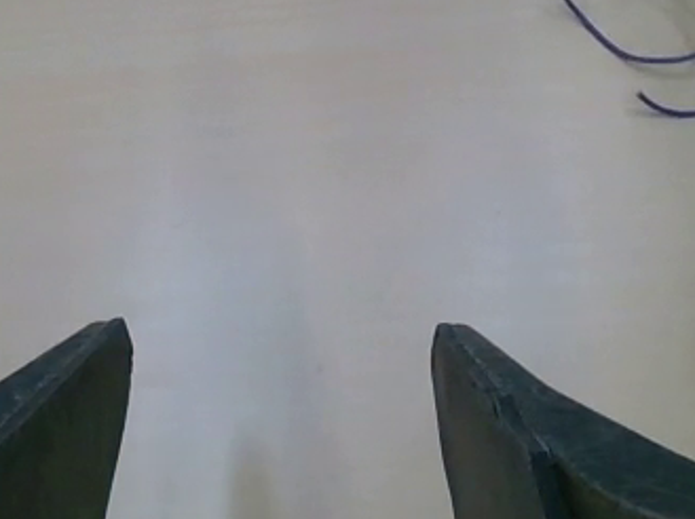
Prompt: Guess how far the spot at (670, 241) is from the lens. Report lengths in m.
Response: approximately 0.265 m

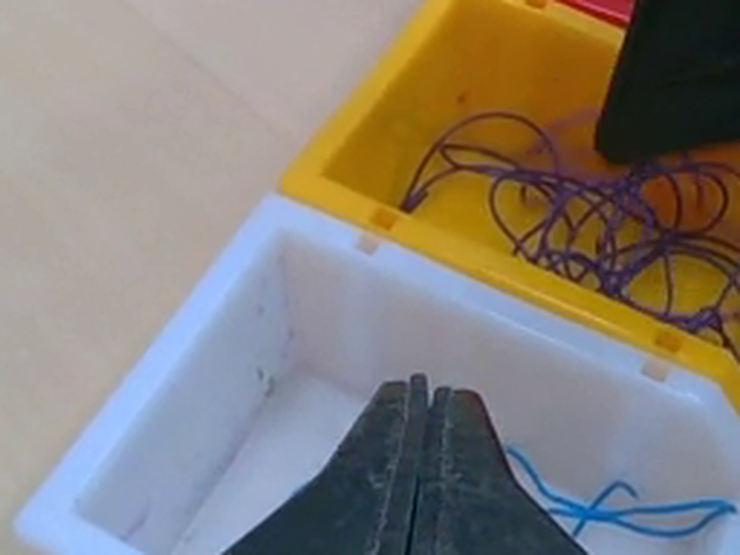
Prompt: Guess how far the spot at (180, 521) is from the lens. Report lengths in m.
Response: approximately 0.348 m

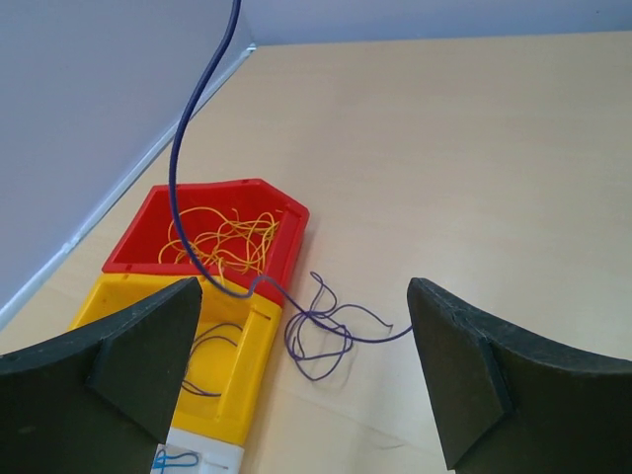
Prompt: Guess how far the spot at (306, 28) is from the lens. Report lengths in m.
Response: approximately 0.749 m

